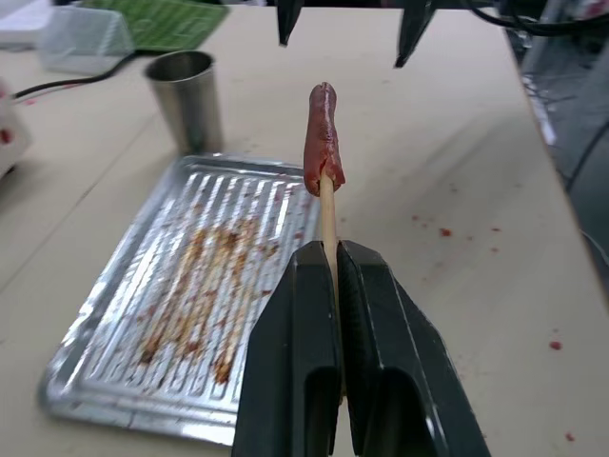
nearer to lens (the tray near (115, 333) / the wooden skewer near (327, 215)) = the wooden skewer
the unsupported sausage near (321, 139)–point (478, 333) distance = 157 millimeters
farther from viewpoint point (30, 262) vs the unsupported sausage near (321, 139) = point (30, 262)
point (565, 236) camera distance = 269 millimeters
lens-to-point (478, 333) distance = 217 millimeters
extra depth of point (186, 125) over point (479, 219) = 54 millimeters
